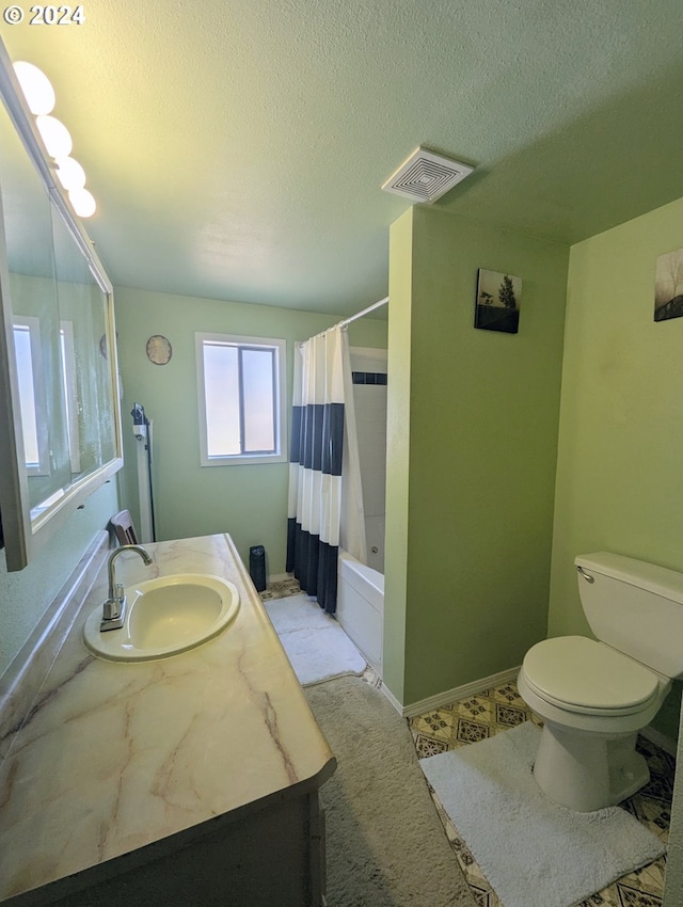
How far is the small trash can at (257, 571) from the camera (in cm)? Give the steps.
Opposite edges: (257, 545), (258, 592)
Actual size ≈ 39.2 cm
Size in pixels = √((258 - 257)² + (592 - 545)²) = 47 px
Focal length ≈ 350 px
Depth = focal length × actual size / size in pixels = 350 × 39.2 / 47 = 291.9 cm
